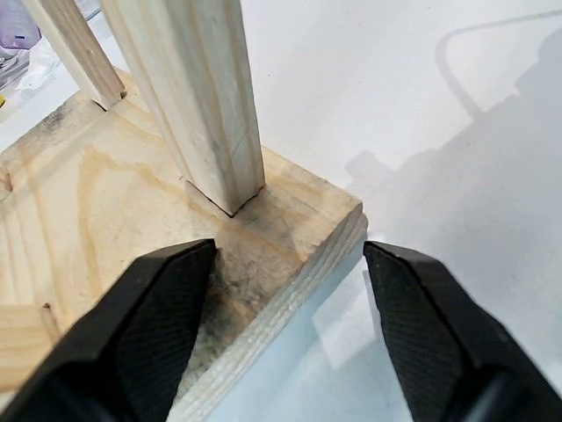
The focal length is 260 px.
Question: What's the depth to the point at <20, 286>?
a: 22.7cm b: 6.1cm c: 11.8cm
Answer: c

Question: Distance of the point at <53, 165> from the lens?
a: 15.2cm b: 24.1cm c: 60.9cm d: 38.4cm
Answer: a

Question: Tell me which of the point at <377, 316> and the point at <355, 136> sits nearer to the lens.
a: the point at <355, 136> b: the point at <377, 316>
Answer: b

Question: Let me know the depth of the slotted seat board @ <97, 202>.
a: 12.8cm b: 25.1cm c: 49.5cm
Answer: a

